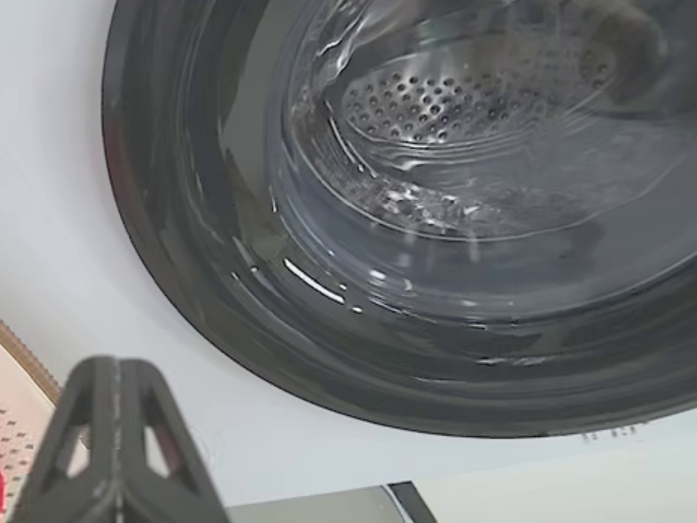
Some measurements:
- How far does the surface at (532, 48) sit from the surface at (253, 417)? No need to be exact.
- approx. 364 mm
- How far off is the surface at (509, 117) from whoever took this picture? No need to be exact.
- approx. 524 mm
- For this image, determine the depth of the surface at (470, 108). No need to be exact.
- approx. 519 mm
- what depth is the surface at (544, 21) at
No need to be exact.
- approx. 485 mm
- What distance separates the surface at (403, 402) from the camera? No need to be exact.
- approx. 605 mm
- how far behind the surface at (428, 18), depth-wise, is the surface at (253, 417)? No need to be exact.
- approx. 177 mm
